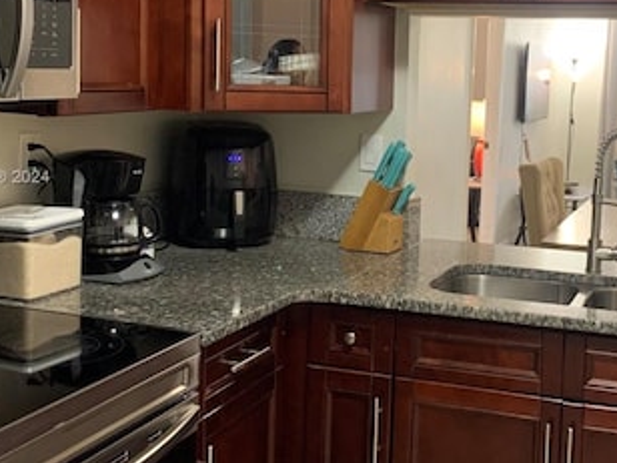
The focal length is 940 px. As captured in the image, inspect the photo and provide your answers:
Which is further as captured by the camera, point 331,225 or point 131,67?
point 331,225

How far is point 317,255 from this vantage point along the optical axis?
278 cm

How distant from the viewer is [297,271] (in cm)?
255

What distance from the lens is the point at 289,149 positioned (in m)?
3.07

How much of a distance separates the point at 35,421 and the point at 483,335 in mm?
1039

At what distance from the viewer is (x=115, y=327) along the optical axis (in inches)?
80.6

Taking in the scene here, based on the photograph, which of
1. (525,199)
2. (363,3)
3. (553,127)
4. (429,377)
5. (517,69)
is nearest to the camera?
(429,377)

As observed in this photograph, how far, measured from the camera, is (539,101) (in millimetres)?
7248

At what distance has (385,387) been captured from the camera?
230cm

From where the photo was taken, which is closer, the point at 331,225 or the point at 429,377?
the point at 429,377

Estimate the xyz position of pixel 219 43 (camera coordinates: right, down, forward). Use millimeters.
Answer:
(-233, -501, 2512)

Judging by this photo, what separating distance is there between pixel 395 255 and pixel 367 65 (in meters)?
0.57

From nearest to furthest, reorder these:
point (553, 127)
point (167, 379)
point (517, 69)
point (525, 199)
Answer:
point (167, 379) → point (525, 199) → point (517, 69) → point (553, 127)

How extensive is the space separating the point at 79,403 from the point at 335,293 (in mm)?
801

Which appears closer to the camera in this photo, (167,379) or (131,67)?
(167,379)

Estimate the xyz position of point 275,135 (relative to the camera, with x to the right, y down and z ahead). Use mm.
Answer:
(-105, -315, 3088)

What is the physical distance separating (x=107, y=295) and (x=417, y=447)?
32.5 inches

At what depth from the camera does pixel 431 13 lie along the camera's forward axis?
111 inches

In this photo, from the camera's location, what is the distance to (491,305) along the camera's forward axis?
2.18m

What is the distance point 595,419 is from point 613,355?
0.51 ft

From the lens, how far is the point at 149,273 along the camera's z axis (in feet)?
8.04

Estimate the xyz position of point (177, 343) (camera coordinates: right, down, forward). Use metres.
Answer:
(-0.26, 0.22, 1.93)

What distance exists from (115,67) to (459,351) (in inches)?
42.5
